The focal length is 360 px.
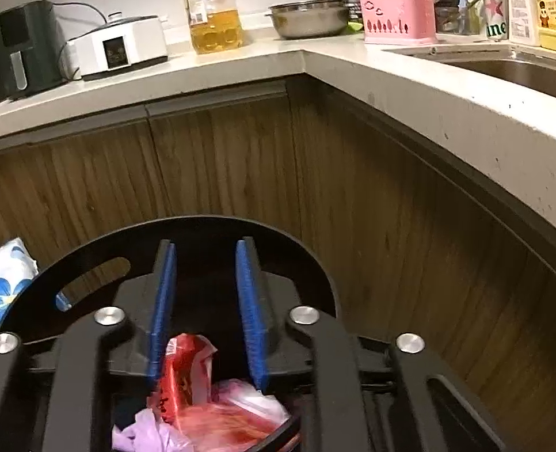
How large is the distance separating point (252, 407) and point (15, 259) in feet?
1.261

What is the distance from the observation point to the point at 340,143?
639 millimetres

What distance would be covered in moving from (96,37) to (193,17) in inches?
11.27

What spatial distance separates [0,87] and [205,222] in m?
1.202

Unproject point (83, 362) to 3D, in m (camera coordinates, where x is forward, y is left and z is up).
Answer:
(0.064, 0.040, -0.032)

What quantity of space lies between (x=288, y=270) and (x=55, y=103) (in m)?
0.627

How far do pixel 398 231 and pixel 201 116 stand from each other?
456 millimetres

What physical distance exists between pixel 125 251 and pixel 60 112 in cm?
50.6

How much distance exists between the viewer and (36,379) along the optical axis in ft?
0.209

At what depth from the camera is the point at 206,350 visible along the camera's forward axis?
330 millimetres

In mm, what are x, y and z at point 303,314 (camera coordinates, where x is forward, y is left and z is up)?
(88, -7, -23)

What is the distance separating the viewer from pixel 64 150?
0.655 meters

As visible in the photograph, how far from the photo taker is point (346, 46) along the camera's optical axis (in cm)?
58.8

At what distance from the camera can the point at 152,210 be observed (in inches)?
30.31

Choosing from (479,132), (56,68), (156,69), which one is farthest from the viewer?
(56,68)

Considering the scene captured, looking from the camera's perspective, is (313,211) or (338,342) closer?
(338,342)

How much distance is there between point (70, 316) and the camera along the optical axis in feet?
0.848

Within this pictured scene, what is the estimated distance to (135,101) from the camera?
621mm

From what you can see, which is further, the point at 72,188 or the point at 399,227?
the point at 72,188

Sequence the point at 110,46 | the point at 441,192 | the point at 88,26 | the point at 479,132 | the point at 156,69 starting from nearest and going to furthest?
the point at 479,132, the point at 441,192, the point at 156,69, the point at 110,46, the point at 88,26

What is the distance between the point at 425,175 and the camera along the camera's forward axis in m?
0.358

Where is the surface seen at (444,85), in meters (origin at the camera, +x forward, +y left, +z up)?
(0.254, -0.145, 0.108)
